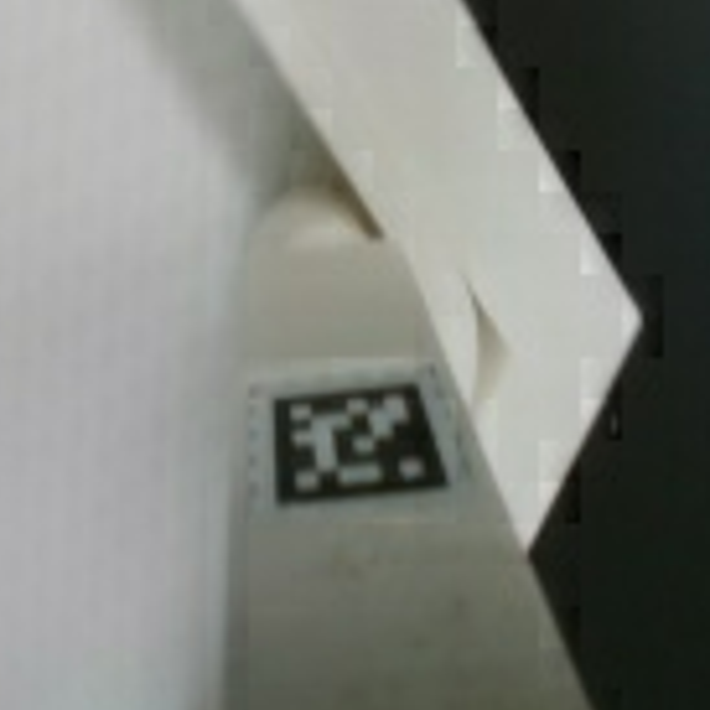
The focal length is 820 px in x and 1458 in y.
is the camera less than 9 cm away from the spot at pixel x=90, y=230 No
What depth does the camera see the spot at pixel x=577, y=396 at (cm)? About 17.0 cm
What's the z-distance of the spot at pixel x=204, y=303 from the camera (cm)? About 17.9 cm
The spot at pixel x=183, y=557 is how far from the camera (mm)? About 187 mm
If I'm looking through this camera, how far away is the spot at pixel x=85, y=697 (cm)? About 18.7 cm
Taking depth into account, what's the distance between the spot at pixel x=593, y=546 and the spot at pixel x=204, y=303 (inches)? About 4.1 in
